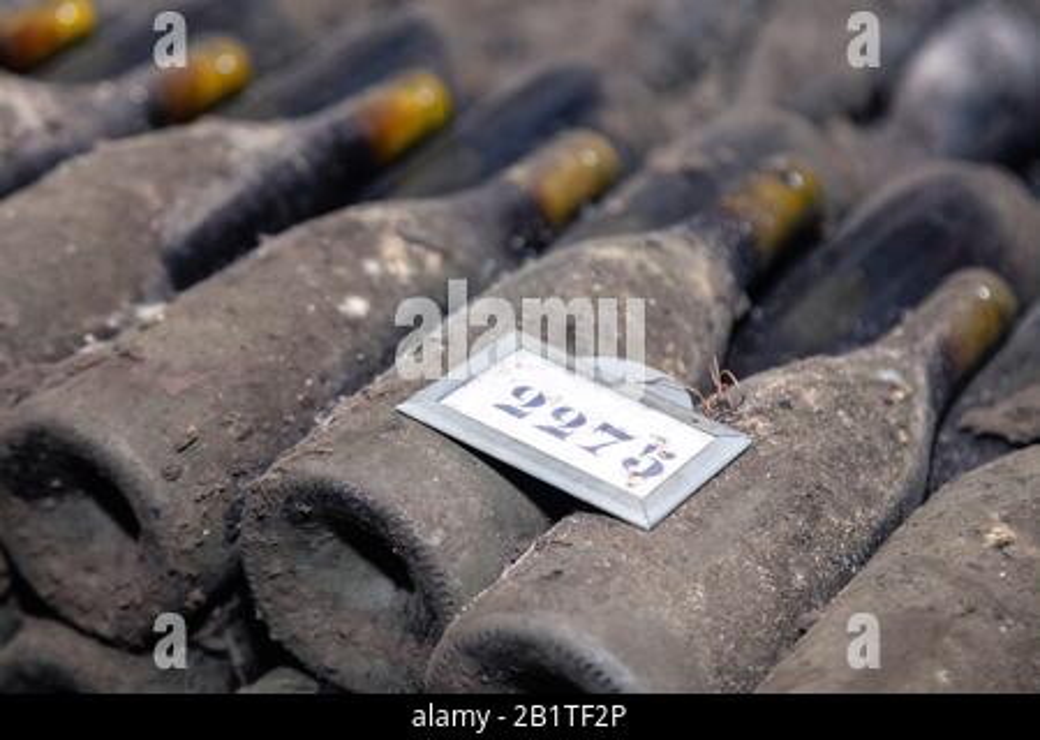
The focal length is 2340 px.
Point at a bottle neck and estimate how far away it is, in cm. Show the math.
Location: (181, 84)
Endpoints: (109, 107), (250, 63)
Size in the image = √((250 − 109)² + (107 − 63)²) = 148 px
Actual size ≈ 6.4 cm
Depth = focal length × actual size / size in the image = 2340 × 6.4 / 148 = 101.2 cm
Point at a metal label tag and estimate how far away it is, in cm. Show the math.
Location: (578, 426)
Endpoints: (417, 394), (722, 468)
Size in the image = √((722 − 417)² + (468 − 394)²) = 314 px
Actual size ≈ 10.0 cm
Depth = focal length × actual size / size in the image = 2340 × 10.0 / 314 = 74.5 cm
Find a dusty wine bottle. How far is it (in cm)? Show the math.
Location: (736, 526)
Endpoints: (435, 687), (1013, 313)
Size in the image = √((1013 − 435)² + (687 − 313)²) = 688 px
Actual size ≈ 21.1 cm
Depth = focal length × actual size / size in the image = 2340 × 21.1 / 688 = 71.8 cm
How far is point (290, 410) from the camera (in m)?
0.803
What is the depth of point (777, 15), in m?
1.168
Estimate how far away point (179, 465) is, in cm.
76.6
